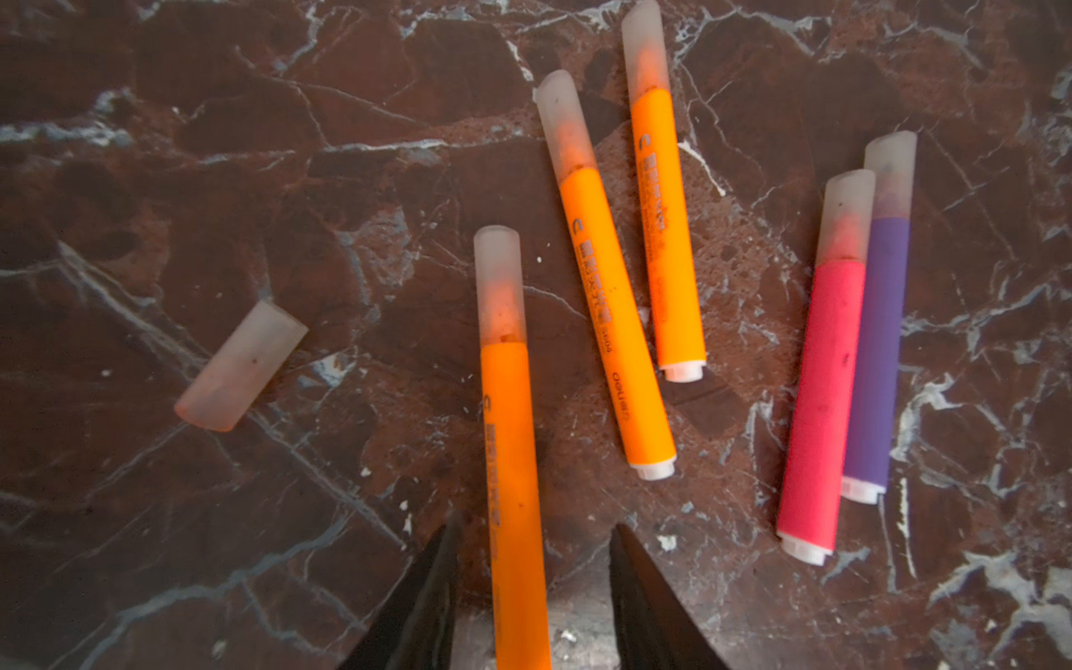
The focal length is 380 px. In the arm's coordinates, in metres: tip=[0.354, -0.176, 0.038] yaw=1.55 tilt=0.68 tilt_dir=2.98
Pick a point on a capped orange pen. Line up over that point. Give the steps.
Capped orange pen: pixel (510, 464)
Going straight down, the gripper lands at: (524, 531)
Error right in the picture ≈ -0.004 m
Error up in the picture ≈ 0.018 m
Picture right, in the arm's axes = (cos(yaw), sin(yaw)) = (cos(1.55), sin(1.55)) = (0.021, 1.000)
Picture up, in the arm's axes = (-sin(yaw), cos(yaw)) = (-1.000, 0.021)
Move = error right × picture right + error up × picture up = -0.004 × (0.021, 1.000) + 0.018 × (-1.000, 0.021) = (-0.018, -0.004) m
Target = tip + move = (0.354, -0.176) + (-0.018, -0.004) = (0.336, -0.180) m
Distance to move = √((-0.018)² + (-0.004)²) = 0.018 m
Lined up before the move (within 0.02 m)? 0.018 < 0.02, so yes
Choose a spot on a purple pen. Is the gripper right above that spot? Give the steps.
Purple pen: pixel (878, 348)
Going straight down, the gripper lands at: (524, 531)
Error right in the picture ≈ 0.126 m
Error up in the picture ≈ 0.052 m
Picture right, in the arm's axes = (cos(yaw), sin(yaw)) = (cos(1.55), sin(1.55)) = (0.021, 1.000)
Picture up, in the arm's axes = (-sin(yaw), cos(yaw)) = (-1.000, 0.021)
Move = error right × picture right + error up × picture up = 0.126 × (0.021, 1.000) + 0.052 × (-1.000, 0.021) = (-0.049, 0.127) m
Target = tip + move = (0.354, -0.176) + (-0.049, 0.127) = (0.305, -0.049) m
Distance to move = √((-0.049)² + 0.127²) = 0.136 m
Lined up (within 0.02 m)? 0.136 ≥ 0.02, so no
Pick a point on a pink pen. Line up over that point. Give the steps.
Pink pen: pixel (824, 394)
Going straight down, the gripper lands at: (524, 531)
Error right in the picture ≈ 0.103 m
Error up in the picture ≈ 0.037 m
Picture right, in the arm's axes = (cos(yaw), sin(yaw)) = (cos(1.55), sin(1.55)) = (0.021, 1.000)
Picture up, in the arm's axes = (-sin(yaw), cos(yaw)) = (-1.000, 0.021)
Move = error right × picture right + error up × picture up = 0.103 × (0.021, 1.000) + 0.037 × (-1.000, 0.021) = (-0.035, 0.104) m
Target = tip + move = (0.354, -0.176) + (-0.035, 0.104) = (0.319, -0.072) m
Distance to move = √((-0.035)² + 0.104²) = 0.110 m
Lined up before the move (within 0.02 m)? 0.110 ≥ 0.02, so no
